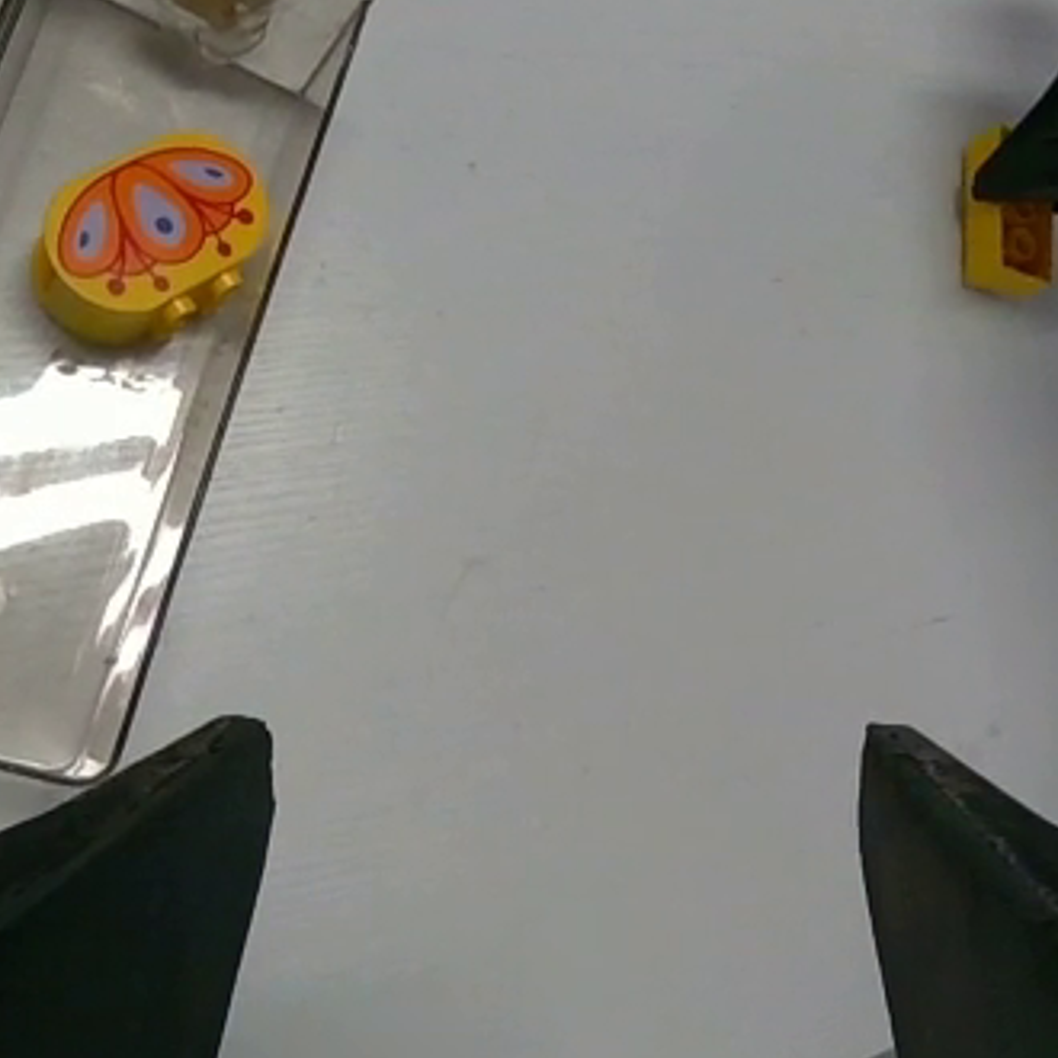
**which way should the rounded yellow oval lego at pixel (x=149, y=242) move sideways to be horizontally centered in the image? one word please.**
right

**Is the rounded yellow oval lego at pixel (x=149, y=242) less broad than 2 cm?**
no

